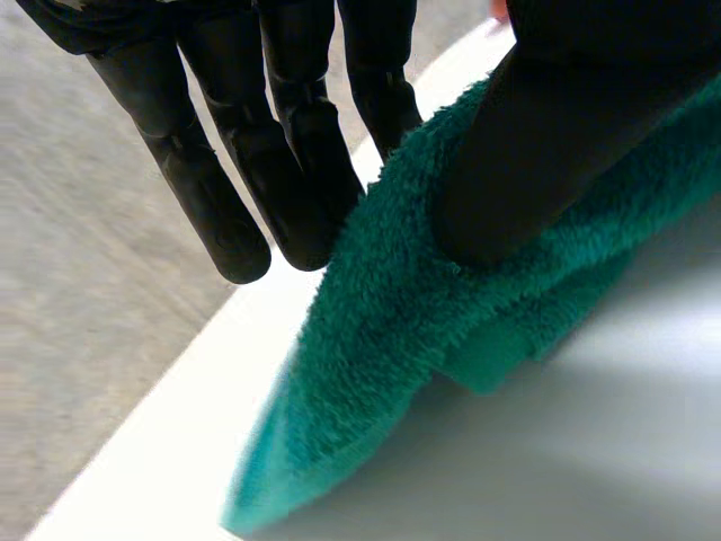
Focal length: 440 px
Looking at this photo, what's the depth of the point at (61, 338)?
438 mm
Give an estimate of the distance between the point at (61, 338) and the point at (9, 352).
42 mm
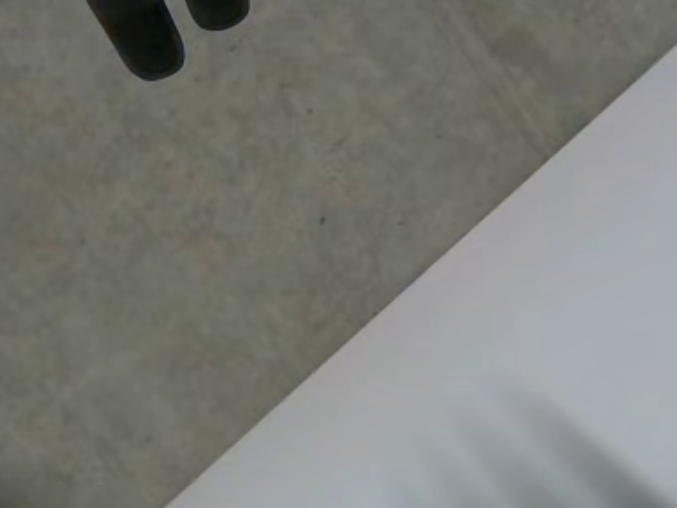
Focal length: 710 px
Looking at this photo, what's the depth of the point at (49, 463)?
637 mm
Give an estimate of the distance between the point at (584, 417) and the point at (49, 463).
466 mm
